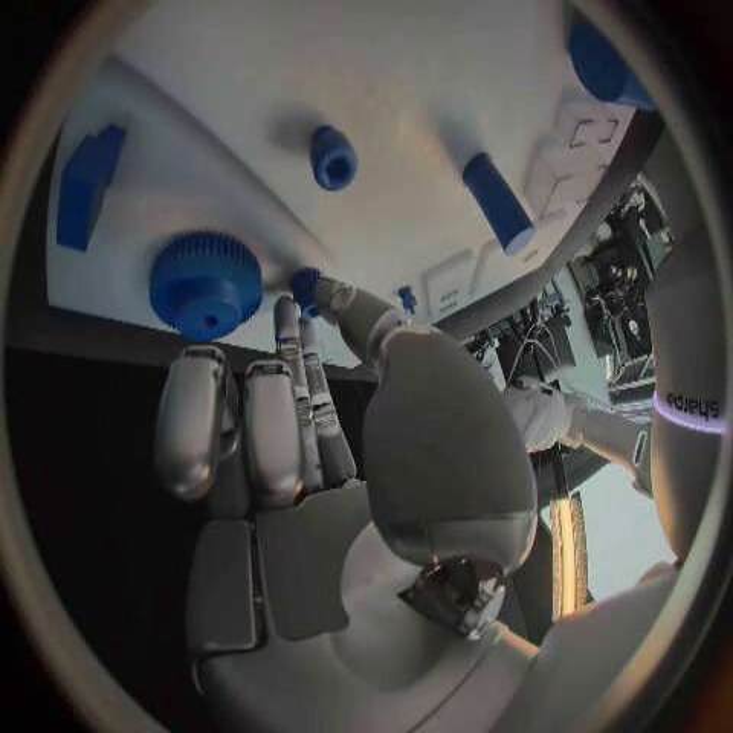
distance from camera to the blue gear at x=203, y=284:
74 mm
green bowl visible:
N
the spot at x=283, y=222 compared to the spot at x=484, y=260, nearer:
The spot at x=283, y=222
